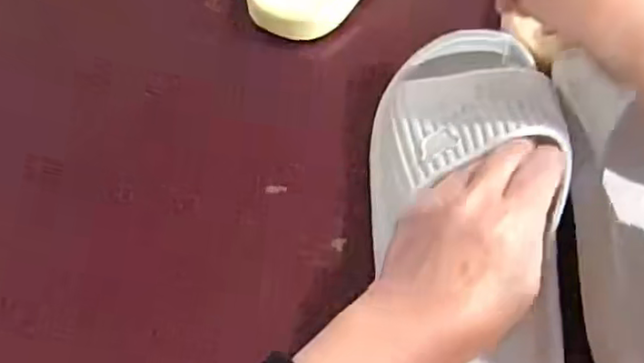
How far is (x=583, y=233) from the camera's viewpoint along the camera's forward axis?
0.370m

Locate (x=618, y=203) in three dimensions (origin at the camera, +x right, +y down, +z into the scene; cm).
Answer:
(20.0, 1.5, 43.5)

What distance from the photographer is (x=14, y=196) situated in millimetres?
584

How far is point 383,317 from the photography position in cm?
30.9

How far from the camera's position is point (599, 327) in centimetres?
34.4

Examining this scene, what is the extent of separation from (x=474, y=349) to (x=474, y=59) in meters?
0.206

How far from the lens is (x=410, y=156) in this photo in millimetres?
379

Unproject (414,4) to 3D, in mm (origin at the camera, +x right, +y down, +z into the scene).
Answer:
(74, -140, 517)

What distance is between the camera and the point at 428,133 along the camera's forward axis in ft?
1.247

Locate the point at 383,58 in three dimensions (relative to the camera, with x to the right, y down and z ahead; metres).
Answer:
(0.048, -0.095, 0.505)

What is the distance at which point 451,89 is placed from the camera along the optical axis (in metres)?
0.406

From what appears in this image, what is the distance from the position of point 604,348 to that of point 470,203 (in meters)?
0.120

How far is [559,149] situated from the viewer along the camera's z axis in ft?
1.112

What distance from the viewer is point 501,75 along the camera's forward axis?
40.1 cm

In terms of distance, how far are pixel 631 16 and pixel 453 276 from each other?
15.3 cm
